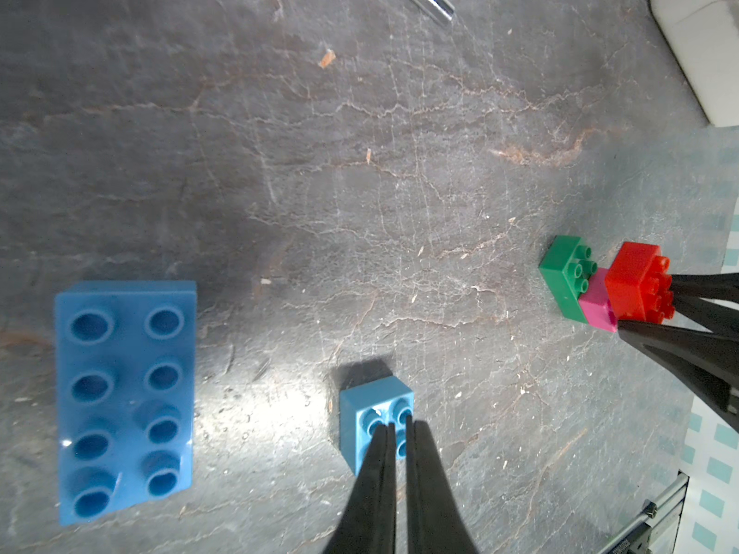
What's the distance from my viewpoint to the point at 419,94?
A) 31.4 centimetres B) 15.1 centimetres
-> B
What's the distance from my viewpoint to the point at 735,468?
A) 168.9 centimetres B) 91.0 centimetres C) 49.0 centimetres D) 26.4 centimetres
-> C
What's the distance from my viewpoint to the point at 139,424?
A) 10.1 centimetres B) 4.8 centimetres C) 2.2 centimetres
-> A
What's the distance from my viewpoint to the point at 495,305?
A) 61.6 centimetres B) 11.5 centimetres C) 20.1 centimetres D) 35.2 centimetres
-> C
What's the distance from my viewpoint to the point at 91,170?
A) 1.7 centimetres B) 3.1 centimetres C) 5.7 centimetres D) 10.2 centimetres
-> D
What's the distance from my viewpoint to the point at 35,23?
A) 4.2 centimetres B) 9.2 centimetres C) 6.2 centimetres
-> B
